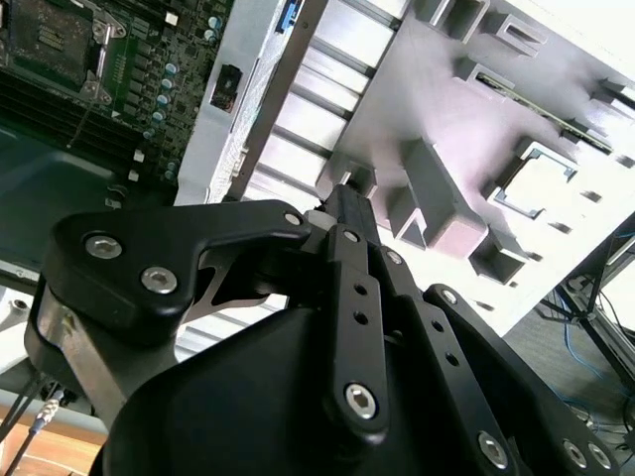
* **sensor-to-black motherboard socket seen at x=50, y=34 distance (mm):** 296
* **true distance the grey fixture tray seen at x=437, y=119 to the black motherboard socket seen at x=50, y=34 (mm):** 314
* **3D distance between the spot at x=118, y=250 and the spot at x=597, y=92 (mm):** 382
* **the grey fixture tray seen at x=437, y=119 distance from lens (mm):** 337
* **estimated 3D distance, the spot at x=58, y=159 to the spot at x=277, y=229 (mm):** 326
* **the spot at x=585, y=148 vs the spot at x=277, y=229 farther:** spot at x=585, y=148
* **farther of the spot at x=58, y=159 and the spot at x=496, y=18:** spot at x=58, y=159
